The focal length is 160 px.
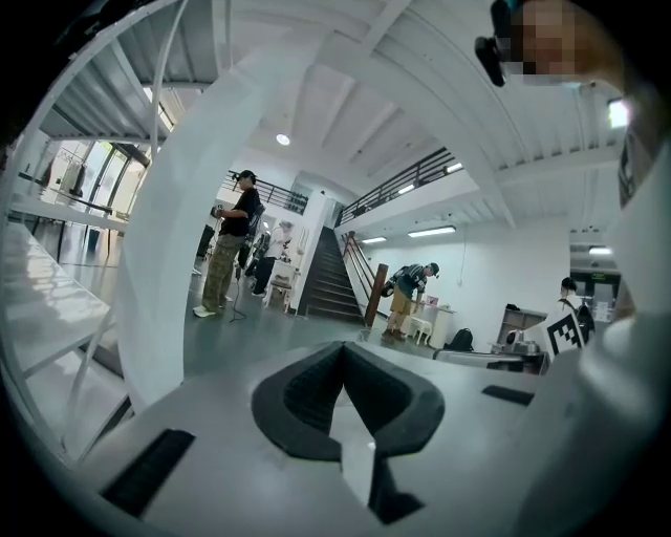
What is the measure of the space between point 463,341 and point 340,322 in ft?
7.079

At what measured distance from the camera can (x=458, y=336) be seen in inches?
85.51

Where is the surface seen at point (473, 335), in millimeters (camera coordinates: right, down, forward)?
(2329, 1167, 2096)

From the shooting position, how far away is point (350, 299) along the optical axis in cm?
343.1

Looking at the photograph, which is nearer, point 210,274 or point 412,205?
point 210,274

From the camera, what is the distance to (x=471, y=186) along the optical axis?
168.0 cm

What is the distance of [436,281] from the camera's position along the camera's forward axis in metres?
3.122

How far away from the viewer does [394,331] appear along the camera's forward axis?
8.829 ft

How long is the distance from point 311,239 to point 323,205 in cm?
62.3

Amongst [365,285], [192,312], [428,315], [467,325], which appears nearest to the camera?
[192,312]

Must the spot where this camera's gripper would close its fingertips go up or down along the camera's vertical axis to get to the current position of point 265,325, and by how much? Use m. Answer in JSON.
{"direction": "down", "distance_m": 0.631}

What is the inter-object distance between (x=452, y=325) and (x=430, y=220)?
2.299 metres

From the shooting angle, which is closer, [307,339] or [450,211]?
[307,339]

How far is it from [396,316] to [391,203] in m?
2.393

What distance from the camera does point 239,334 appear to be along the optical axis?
1.299 m

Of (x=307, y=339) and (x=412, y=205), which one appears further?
(x=412, y=205)

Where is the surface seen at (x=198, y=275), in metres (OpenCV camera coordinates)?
(-2.739, 0.158, 2.528)

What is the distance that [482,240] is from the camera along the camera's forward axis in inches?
93.40

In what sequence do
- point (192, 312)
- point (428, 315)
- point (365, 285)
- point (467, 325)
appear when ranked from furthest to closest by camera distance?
point (365, 285), point (428, 315), point (467, 325), point (192, 312)

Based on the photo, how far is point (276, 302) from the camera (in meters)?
2.776

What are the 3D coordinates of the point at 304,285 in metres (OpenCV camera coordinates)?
(-0.528, 0.296, 2.484)

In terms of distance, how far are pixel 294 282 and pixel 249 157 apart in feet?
20.461

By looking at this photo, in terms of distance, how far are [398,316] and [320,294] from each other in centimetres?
154.4

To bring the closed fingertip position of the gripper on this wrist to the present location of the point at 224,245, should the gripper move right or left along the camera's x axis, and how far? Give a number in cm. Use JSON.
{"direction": "left", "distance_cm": 123.0}

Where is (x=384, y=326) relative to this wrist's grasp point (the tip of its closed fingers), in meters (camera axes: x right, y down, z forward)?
(0.979, 1.207, 3.046)

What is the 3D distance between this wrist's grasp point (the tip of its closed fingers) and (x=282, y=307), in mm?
2727

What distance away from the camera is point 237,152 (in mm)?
554
